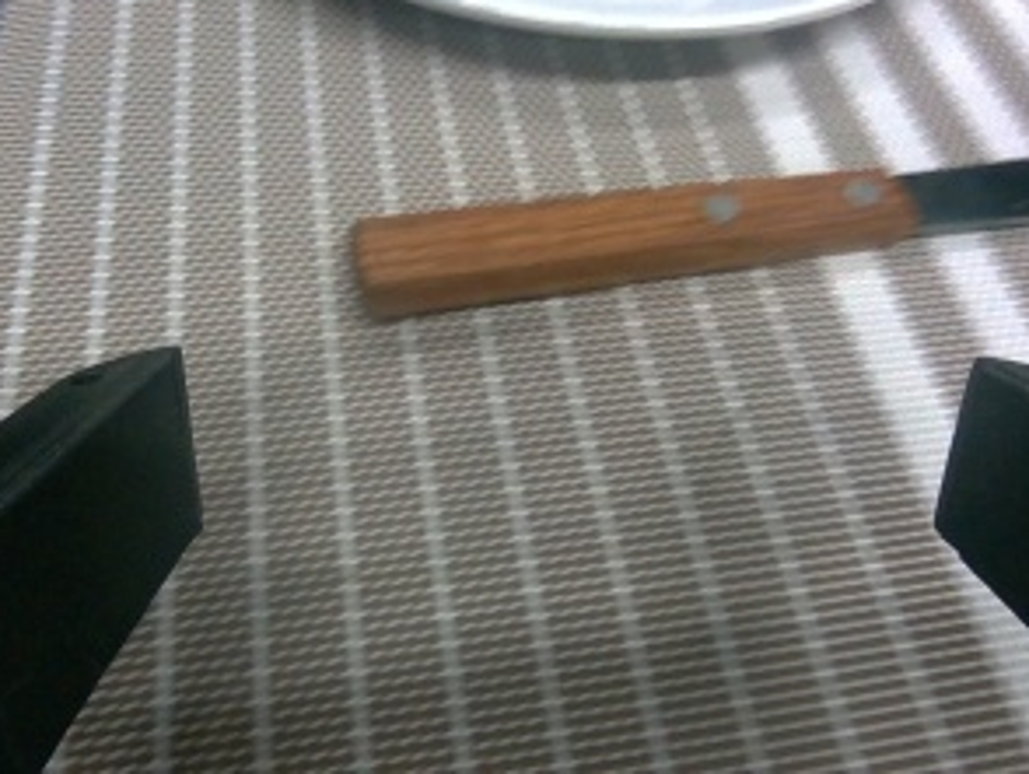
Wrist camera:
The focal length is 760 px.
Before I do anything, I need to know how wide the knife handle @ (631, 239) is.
1.5 cm

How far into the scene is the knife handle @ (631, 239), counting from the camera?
Looks like 12.8 cm.

